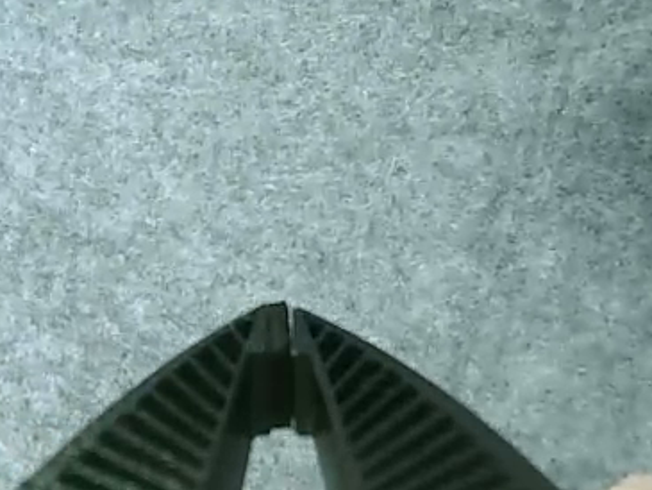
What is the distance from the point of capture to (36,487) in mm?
92

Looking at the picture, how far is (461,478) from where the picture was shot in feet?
0.298

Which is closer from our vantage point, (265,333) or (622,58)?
(265,333)

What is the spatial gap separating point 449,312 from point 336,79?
7.4 centimetres

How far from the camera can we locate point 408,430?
0.327 ft

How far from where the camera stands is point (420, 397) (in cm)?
10.5

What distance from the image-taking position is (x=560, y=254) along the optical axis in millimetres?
216

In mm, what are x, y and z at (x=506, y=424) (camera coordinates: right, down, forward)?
(50, 49, 226)

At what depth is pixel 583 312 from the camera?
215 millimetres

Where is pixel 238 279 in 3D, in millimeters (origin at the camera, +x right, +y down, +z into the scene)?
(-27, 11, 247)

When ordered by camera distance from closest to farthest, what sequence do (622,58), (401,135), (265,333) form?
1. (265,333)
2. (622,58)
3. (401,135)

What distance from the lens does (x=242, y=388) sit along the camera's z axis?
113 millimetres

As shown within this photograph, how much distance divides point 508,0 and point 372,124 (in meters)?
0.050

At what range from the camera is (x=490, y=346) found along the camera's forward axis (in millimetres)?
226

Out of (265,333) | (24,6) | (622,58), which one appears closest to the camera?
(265,333)

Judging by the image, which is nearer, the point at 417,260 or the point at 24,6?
the point at 417,260

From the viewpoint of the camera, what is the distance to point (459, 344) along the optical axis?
9.00 inches

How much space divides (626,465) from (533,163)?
8.2 centimetres

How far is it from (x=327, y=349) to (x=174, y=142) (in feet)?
0.475

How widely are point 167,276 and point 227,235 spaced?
2.5 cm

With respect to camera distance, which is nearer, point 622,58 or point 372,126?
point 622,58

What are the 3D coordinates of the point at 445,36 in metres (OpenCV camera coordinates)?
(0.033, -0.058, 0.220)

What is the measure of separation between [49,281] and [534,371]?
0.157 m
